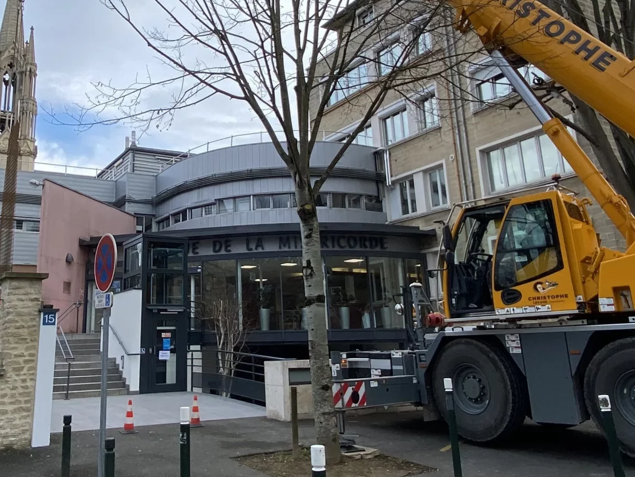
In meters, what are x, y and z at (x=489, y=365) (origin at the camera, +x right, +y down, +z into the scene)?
(2.39, 1.77, 9.35)

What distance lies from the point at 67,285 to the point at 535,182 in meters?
22.8

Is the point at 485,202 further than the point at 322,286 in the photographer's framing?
Yes

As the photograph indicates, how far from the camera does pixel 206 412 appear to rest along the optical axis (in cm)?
1322

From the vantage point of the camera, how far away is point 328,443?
8.15m

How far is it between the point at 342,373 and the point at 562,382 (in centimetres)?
432

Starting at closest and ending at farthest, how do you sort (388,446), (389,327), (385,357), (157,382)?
(388,446) < (385,357) < (157,382) < (389,327)

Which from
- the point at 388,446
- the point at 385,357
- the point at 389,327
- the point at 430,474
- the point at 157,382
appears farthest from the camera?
the point at 389,327

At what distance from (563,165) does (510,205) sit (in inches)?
434

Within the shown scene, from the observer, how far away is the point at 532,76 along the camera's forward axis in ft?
44.1

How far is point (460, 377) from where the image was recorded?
9997 mm

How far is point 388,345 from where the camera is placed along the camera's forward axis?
67.7ft

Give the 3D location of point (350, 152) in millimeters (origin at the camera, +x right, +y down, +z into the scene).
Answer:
(1389, -4392, 29836)

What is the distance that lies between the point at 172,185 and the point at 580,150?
2900cm

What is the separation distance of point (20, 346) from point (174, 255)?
10064mm

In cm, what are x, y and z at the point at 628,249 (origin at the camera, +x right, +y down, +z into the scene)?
(399, 7, 857)

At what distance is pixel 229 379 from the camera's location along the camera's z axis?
53.9 ft

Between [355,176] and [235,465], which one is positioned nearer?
[235,465]

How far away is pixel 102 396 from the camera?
5968 mm

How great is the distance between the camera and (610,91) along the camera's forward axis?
827 cm

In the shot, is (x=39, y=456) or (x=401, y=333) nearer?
(x=39, y=456)

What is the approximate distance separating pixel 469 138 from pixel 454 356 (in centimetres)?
1400

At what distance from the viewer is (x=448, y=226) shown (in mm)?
10077
